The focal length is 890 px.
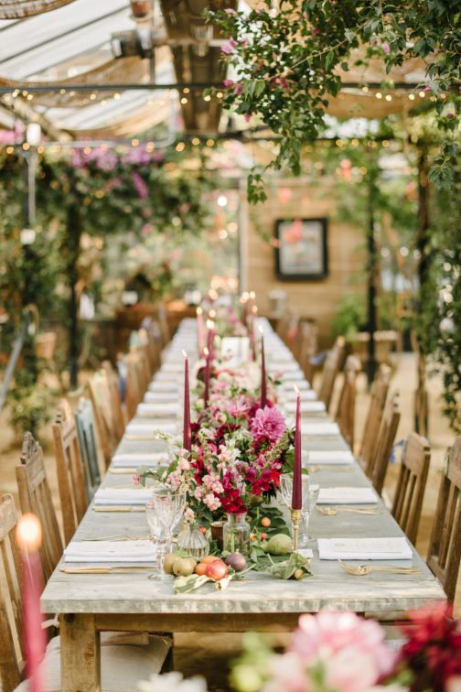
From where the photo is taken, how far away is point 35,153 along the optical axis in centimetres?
736

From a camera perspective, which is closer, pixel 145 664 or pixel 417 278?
pixel 145 664

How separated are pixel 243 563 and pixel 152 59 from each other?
391 cm

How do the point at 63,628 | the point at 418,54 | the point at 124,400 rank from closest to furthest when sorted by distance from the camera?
the point at 63,628 → the point at 418,54 → the point at 124,400

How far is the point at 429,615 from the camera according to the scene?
1.27 meters

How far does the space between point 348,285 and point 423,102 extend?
23.8ft

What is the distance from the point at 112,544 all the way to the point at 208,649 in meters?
1.33

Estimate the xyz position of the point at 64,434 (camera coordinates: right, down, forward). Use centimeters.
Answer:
(-66, 35, 350)

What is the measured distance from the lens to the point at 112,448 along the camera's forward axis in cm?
482

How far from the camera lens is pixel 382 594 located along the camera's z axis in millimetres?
2214

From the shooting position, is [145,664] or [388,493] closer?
[145,664]

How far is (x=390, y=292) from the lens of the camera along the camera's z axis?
1078cm

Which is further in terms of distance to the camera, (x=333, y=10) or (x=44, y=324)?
(x=44, y=324)

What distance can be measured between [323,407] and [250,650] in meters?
3.96

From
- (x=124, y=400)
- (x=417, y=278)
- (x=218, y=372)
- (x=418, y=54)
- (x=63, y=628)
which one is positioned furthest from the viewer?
(x=417, y=278)

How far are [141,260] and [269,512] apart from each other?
34.5 feet

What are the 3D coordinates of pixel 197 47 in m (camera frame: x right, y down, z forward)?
(-0.19, -1.73, 5.12)

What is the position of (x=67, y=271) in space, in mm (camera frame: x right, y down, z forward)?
(-2020, -922, 10960)

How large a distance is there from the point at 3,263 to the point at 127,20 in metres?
2.63

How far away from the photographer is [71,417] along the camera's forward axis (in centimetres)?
383

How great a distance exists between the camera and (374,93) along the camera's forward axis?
5341 mm

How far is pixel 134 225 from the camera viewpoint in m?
11.0

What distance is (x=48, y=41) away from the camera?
217 inches
